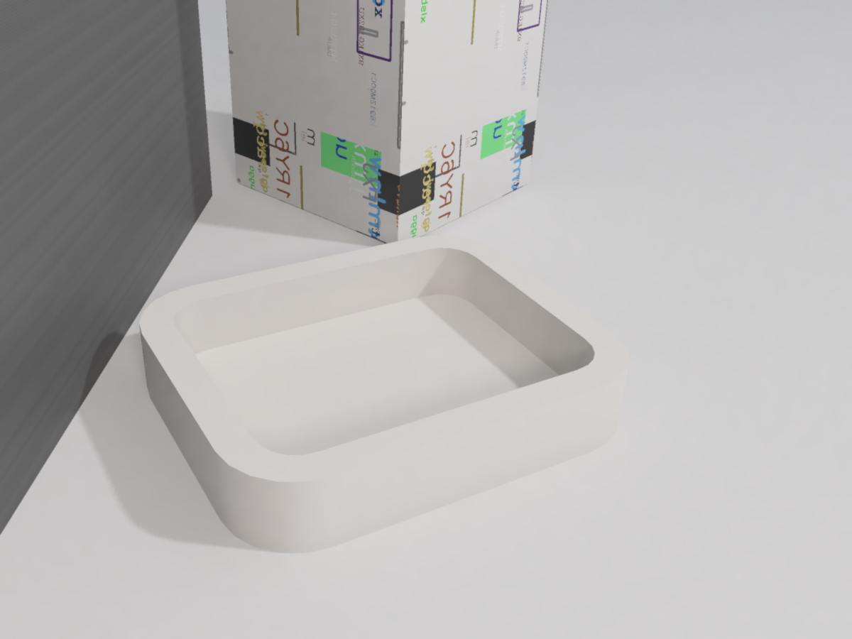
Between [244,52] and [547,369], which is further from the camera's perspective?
[244,52]

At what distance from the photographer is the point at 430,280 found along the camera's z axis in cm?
25.0

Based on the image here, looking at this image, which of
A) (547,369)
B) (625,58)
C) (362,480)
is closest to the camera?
(362,480)

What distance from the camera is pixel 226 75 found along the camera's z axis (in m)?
0.421

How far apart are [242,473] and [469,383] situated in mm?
67

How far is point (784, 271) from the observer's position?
0.918ft

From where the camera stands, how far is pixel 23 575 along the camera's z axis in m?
0.166

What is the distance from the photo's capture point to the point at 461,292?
0.251 metres

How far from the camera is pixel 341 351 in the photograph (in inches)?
8.91

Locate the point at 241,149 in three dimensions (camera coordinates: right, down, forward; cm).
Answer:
(-5.9, -5.5, 30.9)

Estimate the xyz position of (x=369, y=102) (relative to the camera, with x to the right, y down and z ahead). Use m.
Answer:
(-0.016, -0.060, 0.266)

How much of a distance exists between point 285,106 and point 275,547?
0.156 m

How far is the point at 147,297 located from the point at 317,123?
0.073 meters

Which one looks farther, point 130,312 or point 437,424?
point 130,312

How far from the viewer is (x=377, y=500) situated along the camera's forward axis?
17.5 cm

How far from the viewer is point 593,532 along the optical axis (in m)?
0.181

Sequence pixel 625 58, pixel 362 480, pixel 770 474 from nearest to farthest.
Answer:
pixel 362 480
pixel 770 474
pixel 625 58

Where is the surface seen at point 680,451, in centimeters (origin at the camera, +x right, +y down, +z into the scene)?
(5.4, 2.8, 20.4)

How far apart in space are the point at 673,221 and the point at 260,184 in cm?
13.3

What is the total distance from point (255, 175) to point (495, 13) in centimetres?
9.1

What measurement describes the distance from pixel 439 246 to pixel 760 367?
0.277 feet

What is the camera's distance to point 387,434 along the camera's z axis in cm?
17.8
